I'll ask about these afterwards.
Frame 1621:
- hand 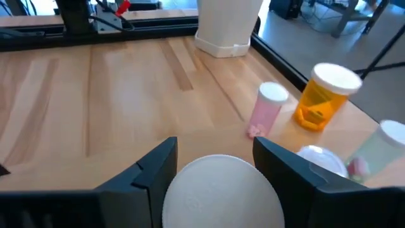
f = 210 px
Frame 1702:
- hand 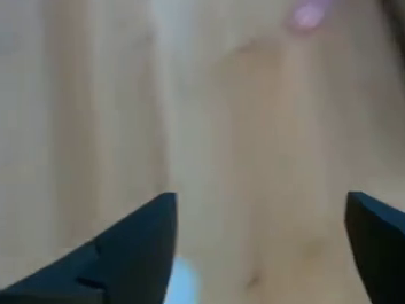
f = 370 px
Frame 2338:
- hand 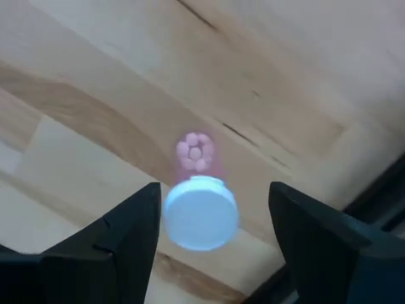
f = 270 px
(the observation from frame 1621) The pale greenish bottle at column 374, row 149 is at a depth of 16.8 cm.
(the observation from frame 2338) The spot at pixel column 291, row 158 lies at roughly 16.3 cm from the camera.
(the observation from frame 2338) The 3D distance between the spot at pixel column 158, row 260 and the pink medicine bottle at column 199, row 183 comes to 11.0 cm.
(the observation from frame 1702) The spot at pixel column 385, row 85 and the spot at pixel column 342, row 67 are 3.3 cm apart.
